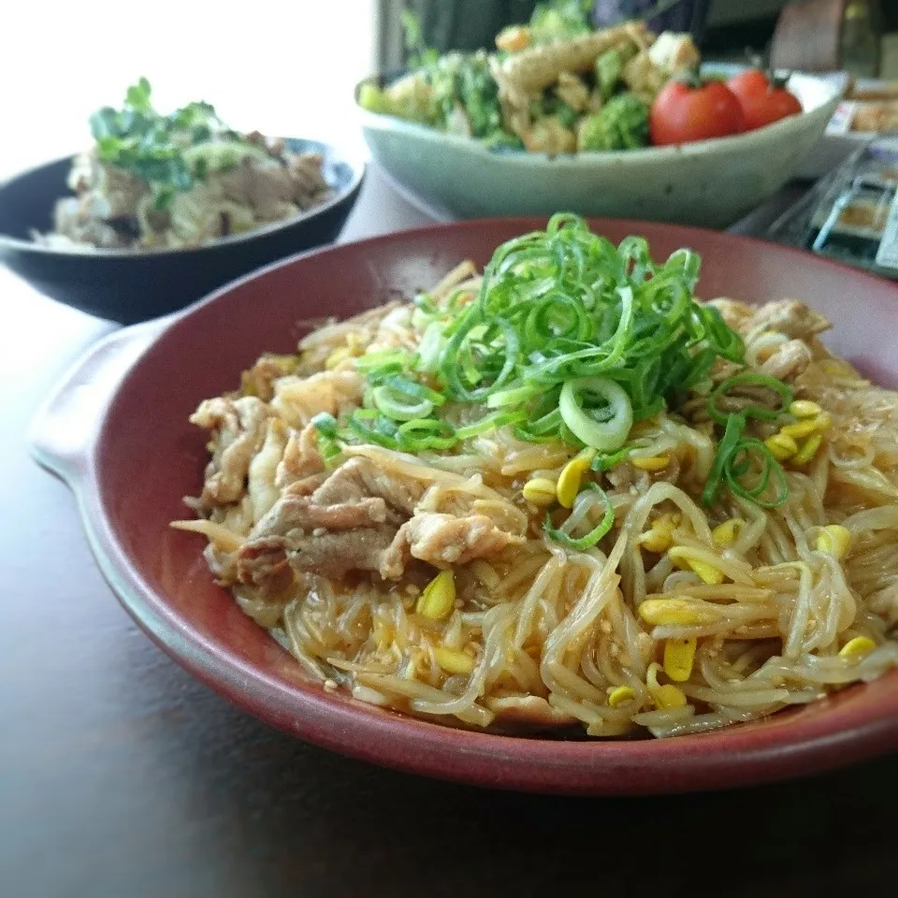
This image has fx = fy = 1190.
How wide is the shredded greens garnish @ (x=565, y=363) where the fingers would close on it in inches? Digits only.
3.6
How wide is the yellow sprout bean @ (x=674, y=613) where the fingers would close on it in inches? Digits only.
0.2
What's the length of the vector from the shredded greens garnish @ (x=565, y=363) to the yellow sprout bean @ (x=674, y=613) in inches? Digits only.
2.1
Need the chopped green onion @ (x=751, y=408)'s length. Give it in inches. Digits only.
0.7
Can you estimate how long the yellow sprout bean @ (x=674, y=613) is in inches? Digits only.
0.6
